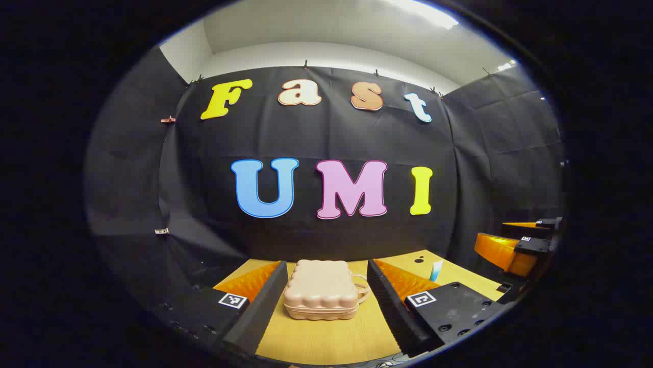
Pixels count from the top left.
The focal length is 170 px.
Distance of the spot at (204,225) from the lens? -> 72.8 cm
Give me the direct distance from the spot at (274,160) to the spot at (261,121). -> 26.6 cm
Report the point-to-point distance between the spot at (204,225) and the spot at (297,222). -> 57.2 cm
